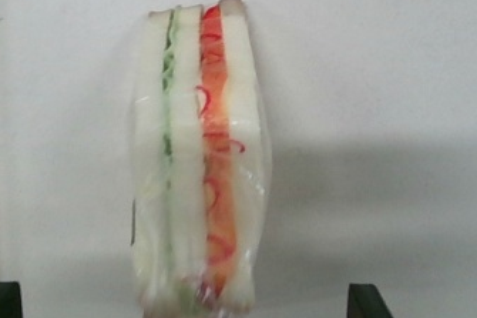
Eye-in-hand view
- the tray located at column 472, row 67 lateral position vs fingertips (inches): right by 5.2
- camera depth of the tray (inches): 10.7
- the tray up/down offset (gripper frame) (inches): up by 2.2
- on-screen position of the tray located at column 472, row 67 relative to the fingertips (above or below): above
